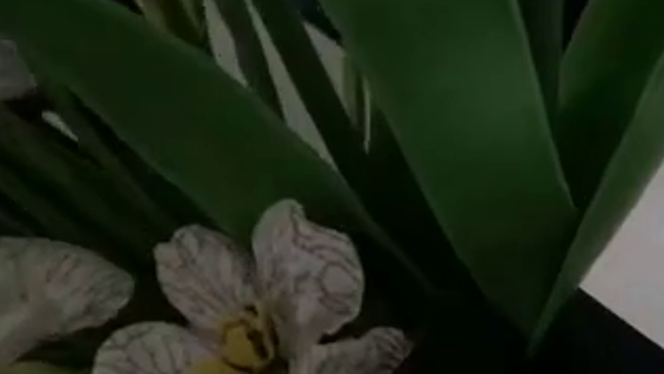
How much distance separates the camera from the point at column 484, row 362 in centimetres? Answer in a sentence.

The point at column 484, row 362 sits 7.3 cm from the camera.

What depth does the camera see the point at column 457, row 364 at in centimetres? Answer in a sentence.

The depth of the point at column 457, row 364 is 7.2 cm.

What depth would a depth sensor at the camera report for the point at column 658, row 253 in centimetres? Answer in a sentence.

The range from the camera to the point at column 658, row 253 is 30.3 cm.

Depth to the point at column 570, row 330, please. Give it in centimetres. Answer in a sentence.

The camera's distance to the point at column 570, row 330 comes out to 8.2 cm.

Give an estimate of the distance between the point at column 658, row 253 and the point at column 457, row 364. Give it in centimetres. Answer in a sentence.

As the crow flies, the point at column 658, row 253 to the point at column 457, row 364 is 27.1 cm.

